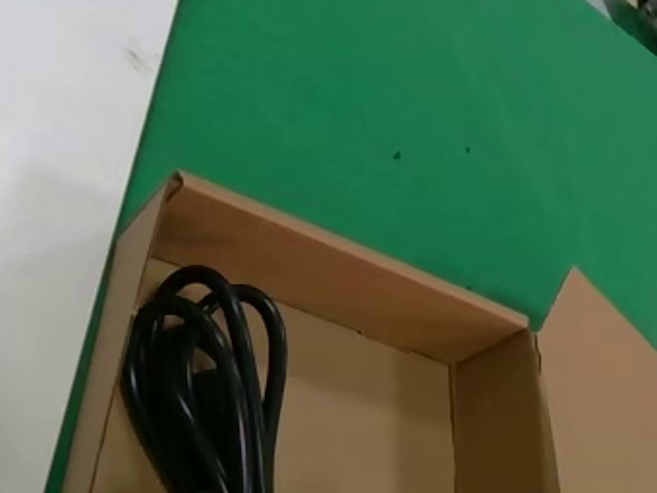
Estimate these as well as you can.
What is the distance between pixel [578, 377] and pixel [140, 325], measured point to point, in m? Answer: The distance is about 0.196 meters.
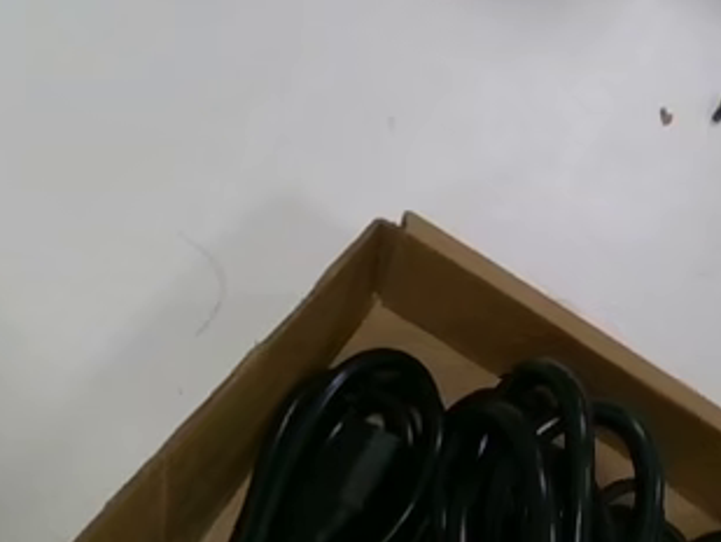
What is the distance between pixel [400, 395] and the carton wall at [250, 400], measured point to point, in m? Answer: The distance is about 0.045 meters.
